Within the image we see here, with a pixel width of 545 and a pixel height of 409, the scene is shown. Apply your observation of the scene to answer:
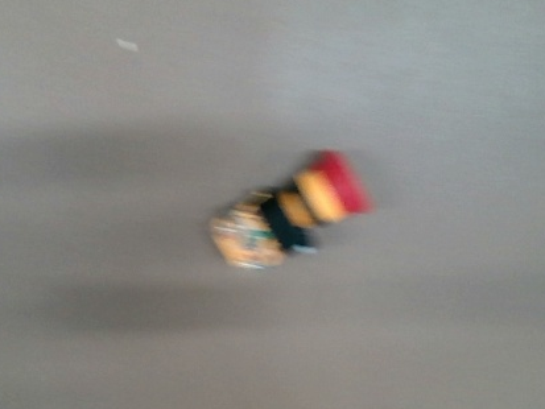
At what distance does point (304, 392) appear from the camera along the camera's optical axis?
0.318 m

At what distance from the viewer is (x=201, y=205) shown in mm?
293

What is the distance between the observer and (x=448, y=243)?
303mm

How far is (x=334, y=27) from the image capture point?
0.279 meters

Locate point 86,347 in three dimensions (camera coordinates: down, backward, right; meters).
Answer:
(0.091, -0.307, -0.118)

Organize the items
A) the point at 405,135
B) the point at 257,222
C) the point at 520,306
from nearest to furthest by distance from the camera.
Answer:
1. the point at 257,222
2. the point at 405,135
3. the point at 520,306

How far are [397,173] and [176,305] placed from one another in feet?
0.492

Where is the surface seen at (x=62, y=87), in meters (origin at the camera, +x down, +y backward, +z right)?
(-0.065, -0.278, -0.116)

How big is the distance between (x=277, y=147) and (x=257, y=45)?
55 millimetres

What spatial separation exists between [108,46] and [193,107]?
0.056 m

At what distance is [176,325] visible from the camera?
1.006ft

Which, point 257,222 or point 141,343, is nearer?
point 257,222

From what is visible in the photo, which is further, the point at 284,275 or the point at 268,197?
the point at 284,275

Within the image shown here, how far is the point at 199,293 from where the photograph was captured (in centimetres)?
30.3

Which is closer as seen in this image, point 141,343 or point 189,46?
point 189,46

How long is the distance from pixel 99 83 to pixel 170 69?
0.132ft

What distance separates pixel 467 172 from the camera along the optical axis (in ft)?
0.972

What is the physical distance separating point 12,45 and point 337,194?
19.3 cm

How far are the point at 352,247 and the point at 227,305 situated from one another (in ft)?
0.268

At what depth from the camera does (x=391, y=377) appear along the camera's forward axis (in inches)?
12.53

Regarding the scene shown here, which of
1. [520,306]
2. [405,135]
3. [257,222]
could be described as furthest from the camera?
[520,306]

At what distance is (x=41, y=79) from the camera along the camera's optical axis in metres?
0.276

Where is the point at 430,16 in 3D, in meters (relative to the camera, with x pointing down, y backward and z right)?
(-0.096, -0.280, 0.080)
